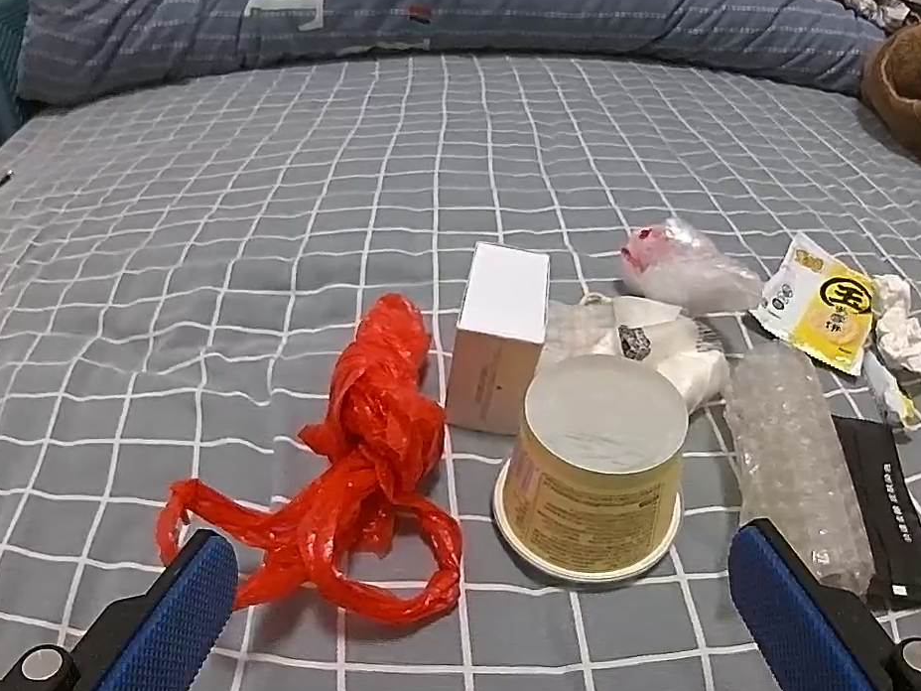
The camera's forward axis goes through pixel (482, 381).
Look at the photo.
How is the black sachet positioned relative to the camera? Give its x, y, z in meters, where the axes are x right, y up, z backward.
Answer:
(0.209, -0.073, -0.255)
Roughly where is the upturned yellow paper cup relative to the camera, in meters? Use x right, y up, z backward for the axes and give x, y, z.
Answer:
(0.042, -0.039, -0.213)
